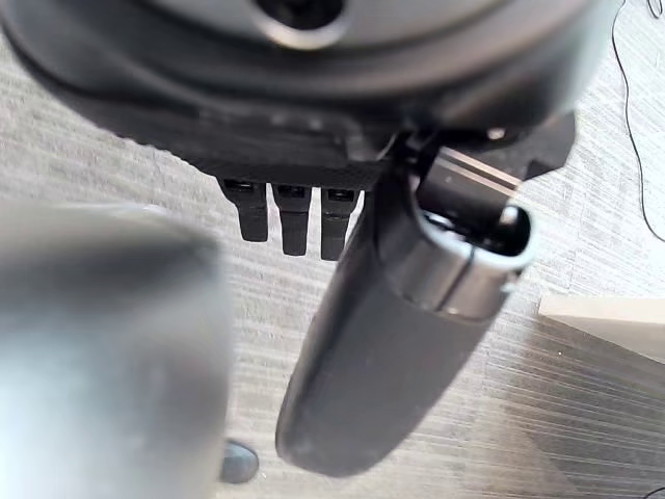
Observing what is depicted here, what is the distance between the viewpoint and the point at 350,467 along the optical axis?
0.287 ft

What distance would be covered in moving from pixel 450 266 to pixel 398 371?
28mm

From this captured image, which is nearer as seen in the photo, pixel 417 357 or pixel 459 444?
pixel 417 357

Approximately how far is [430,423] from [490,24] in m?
0.835

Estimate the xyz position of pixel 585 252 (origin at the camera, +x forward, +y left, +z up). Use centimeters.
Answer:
(94.5, -70.8, 2.8)

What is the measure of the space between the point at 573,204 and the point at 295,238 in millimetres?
1047

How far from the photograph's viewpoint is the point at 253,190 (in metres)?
0.119

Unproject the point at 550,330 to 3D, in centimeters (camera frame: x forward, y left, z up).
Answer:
(88.0, -56.1, -19.0)

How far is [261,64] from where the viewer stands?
0.043 m

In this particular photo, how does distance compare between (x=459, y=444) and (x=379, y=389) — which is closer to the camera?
(x=379, y=389)

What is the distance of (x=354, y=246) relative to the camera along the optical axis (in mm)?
68

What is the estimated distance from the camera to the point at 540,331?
2.851ft

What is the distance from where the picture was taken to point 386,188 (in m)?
0.061

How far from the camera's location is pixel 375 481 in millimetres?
688

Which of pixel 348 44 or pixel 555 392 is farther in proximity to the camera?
pixel 555 392

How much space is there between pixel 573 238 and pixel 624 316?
28.8 centimetres

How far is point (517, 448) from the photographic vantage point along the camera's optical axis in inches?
32.44

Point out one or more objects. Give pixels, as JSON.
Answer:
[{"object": "silver-grey metal collar", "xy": [468, 280]}]
